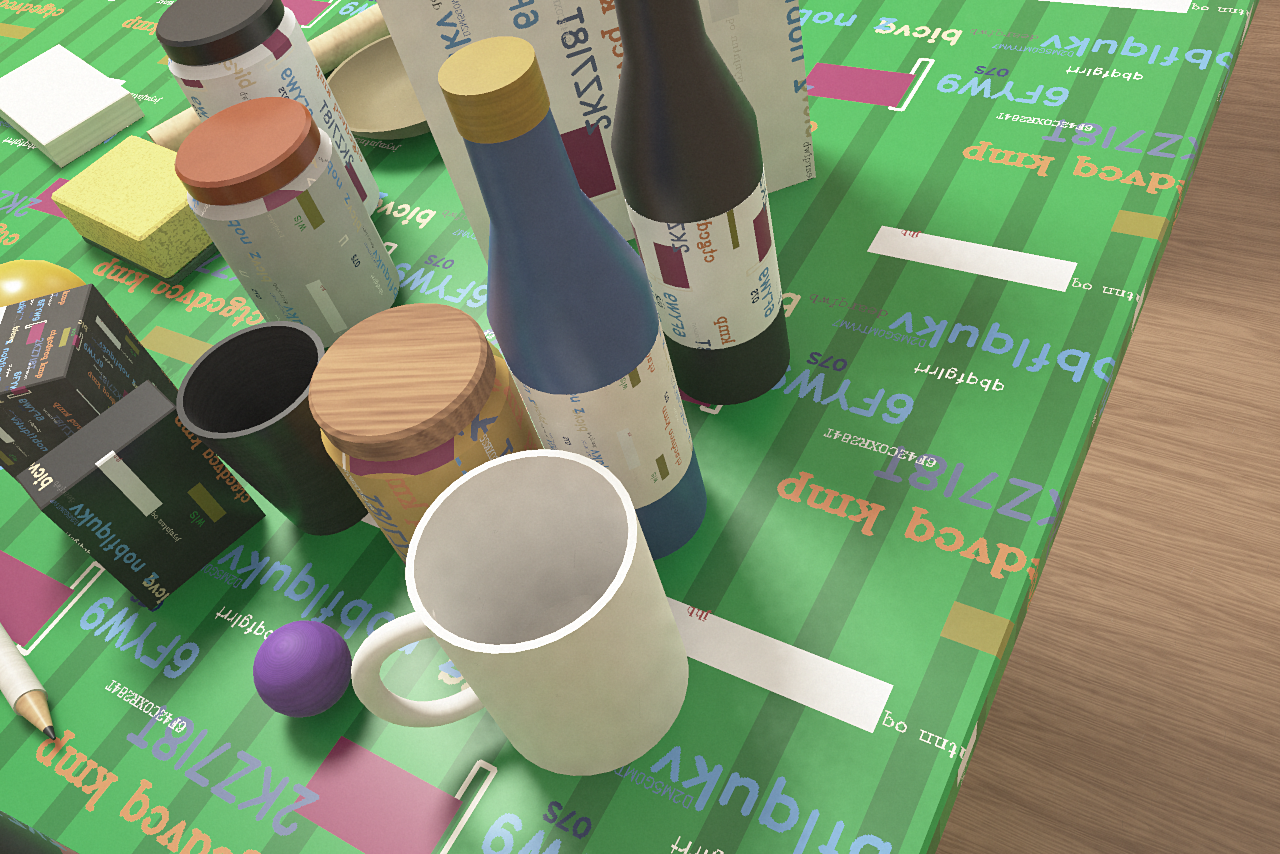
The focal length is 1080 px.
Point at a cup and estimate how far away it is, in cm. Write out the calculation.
Location: (280, 445)
Edge pixels: (238, 331), (287, 517)
Span in pixels = sqrt((287 - 238)^2 + (517 - 331)^2) = 192 px
True span ≈ 8.8 cm
Depth = focal length * true span / span in pixels = 1080 * 8.8 / 192 = 49.5 cm
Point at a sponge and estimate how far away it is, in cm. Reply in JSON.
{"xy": [137, 211], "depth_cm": 66.5}
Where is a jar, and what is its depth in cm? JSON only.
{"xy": [415, 410], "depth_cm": 39.7}
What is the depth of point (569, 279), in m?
0.36
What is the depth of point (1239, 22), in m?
0.63
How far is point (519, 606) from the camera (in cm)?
45.1
